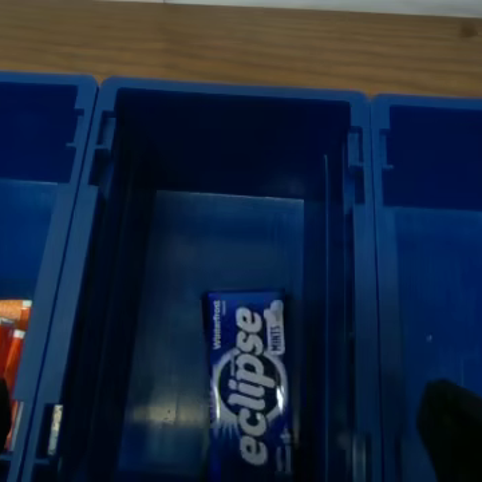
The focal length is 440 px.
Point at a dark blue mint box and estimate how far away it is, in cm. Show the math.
Position in the image: (245, 336)
Edges: (211, 386), (288, 384)
Span in pixels = √((288 − 211)² + (386 − 384)²) = 77 px
Real span ≈ 3.2 cm
Distance = focal length × real span ÷ span in pixels = 440 × 3.2 ÷ 77 = 18.3 cm
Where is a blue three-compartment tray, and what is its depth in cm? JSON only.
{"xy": [439, 216], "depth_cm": 22.4}
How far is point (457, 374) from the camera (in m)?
0.200
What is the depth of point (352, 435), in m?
0.124
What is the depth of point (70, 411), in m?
0.135
